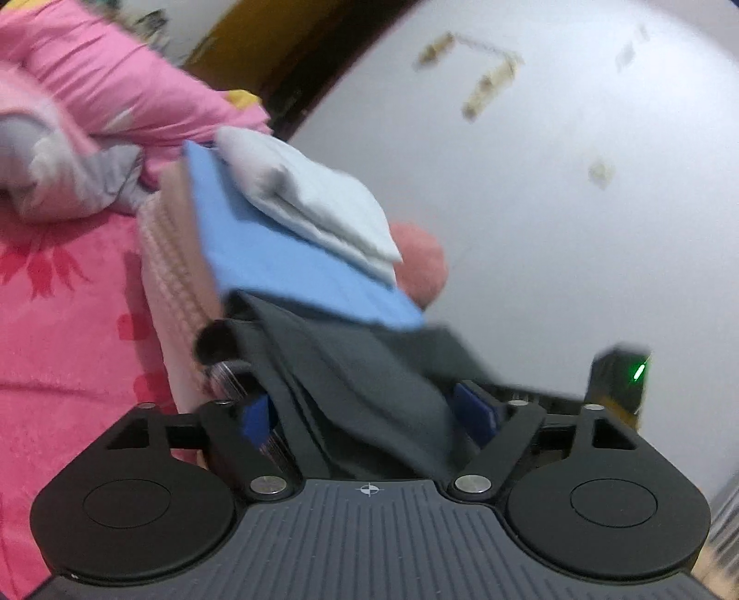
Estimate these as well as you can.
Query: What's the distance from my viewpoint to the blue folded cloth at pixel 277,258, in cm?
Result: Maybe 20.4 centimeters.
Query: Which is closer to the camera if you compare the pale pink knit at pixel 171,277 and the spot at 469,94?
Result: The pale pink knit at pixel 171,277 is the nearer one.
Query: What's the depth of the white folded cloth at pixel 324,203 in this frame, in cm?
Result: The white folded cloth at pixel 324,203 sits about 24.0 centimeters away.
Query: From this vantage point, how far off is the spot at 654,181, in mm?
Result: 863 millimeters from the camera.
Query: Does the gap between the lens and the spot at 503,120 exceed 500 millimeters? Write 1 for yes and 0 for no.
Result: 1
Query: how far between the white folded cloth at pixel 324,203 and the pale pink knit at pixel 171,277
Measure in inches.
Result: Roughly 5.0 inches.
